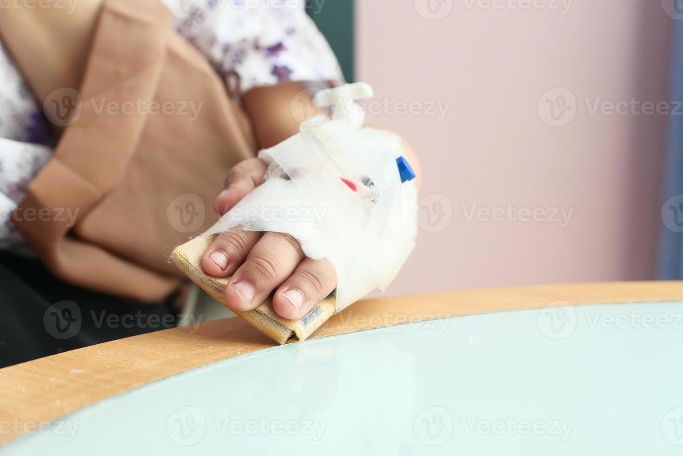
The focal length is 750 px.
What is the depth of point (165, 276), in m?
0.44
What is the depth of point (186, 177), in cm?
44.2
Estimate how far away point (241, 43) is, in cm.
47.8
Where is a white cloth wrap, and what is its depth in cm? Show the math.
Location: (336, 208)
Edge pixels: (264, 177), (414, 241)
Size in pixels = sqrt((414 - 264)**2 + (241 - 177)**2) = 163 px
Real size ~ 7.0 cm
Distance = focal length * real size / size in pixels = 750 * 7.0 / 163 = 32.2 cm
